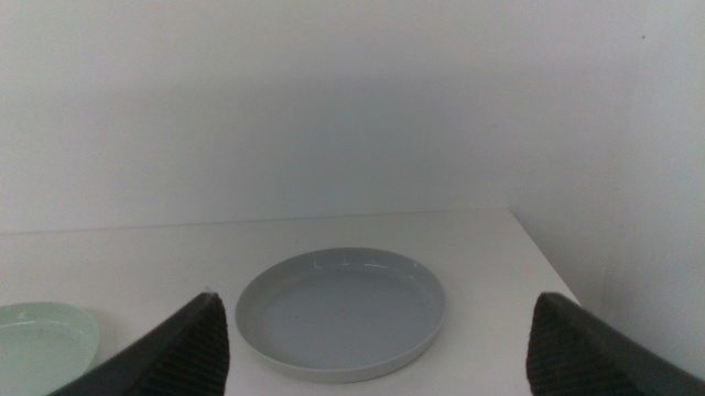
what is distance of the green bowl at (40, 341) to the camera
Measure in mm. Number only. 438
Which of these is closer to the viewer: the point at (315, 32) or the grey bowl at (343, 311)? grey bowl at (343, 311)
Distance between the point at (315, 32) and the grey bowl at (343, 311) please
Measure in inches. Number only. 12.8
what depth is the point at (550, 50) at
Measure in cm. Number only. 59.5
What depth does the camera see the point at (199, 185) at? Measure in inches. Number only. 25.6
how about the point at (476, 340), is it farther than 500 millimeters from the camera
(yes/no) no
